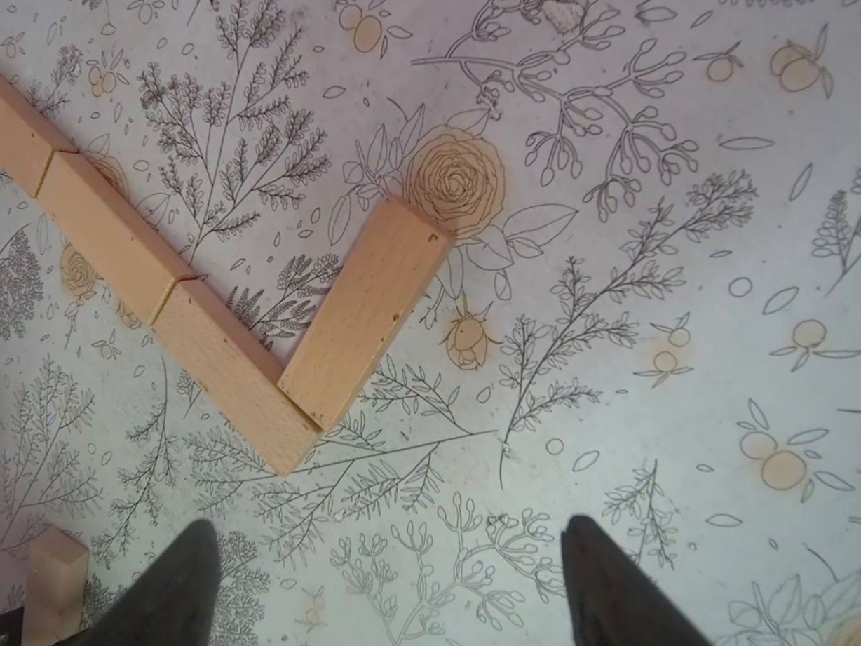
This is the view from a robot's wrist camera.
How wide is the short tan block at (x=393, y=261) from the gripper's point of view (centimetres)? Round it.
About 3 centimeters
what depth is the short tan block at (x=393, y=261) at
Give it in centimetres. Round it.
About 18 centimeters
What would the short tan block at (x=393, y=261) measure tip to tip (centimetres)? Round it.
About 9 centimeters
